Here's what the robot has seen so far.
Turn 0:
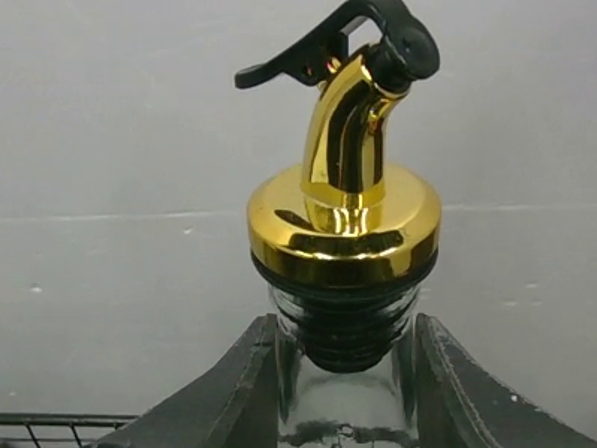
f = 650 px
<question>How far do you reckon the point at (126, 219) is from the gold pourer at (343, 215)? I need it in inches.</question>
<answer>7.1</answer>
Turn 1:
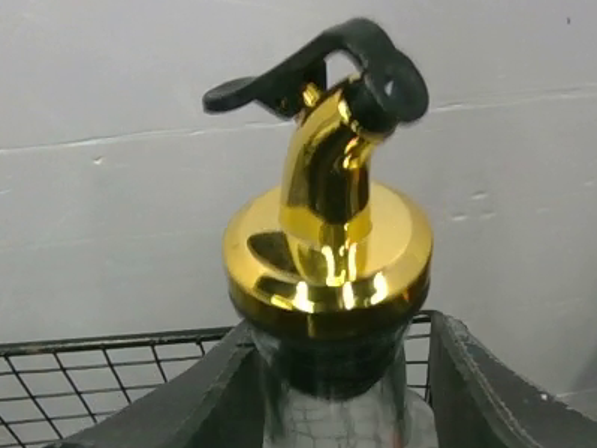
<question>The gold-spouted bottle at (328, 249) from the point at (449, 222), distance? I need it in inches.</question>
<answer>8.1</answer>
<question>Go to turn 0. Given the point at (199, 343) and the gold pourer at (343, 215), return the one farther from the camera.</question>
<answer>point at (199, 343)</answer>
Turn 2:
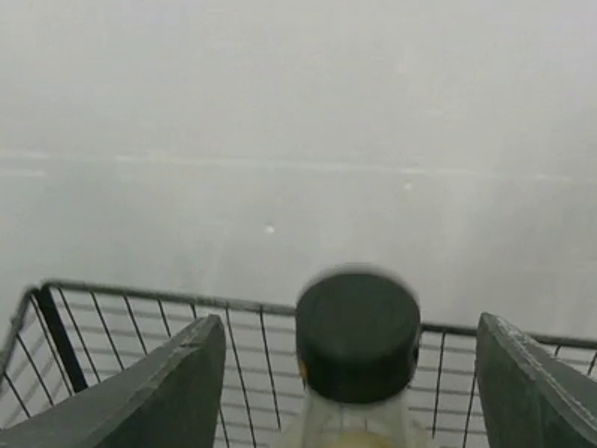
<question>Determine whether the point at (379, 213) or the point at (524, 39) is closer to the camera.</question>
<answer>point at (524, 39)</answer>
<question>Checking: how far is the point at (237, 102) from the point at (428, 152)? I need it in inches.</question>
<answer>3.6</answer>
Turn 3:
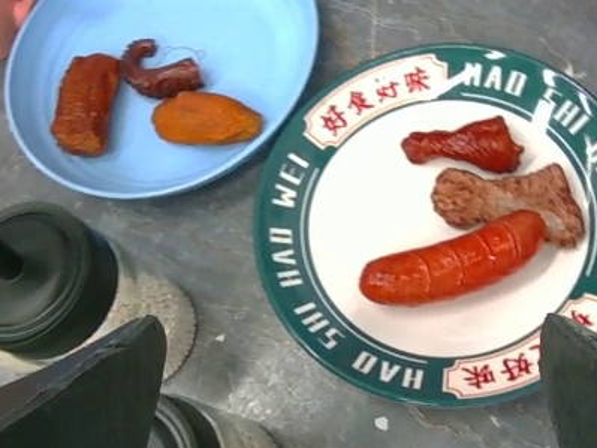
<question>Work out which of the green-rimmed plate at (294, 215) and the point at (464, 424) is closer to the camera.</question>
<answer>point at (464, 424)</answer>
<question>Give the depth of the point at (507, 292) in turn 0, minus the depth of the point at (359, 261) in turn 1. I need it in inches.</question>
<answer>7.9</answer>
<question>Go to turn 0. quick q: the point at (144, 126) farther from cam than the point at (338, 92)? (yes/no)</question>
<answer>Yes</answer>
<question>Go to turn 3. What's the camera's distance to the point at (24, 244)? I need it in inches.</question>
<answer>10.5</answer>
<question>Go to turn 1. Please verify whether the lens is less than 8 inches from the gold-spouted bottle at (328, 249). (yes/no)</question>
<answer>Yes</answer>
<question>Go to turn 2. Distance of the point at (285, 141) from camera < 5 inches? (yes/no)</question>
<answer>No</answer>
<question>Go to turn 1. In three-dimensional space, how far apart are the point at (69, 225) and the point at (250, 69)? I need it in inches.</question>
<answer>4.1</answer>
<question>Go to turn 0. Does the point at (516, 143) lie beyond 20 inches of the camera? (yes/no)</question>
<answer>No</answer>
